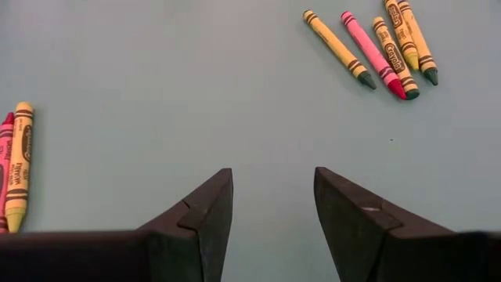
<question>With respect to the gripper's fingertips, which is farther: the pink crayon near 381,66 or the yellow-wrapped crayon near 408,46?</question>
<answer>yellow-wrapped crayon</answer>
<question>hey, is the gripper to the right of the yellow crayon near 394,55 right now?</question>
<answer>no</answer>
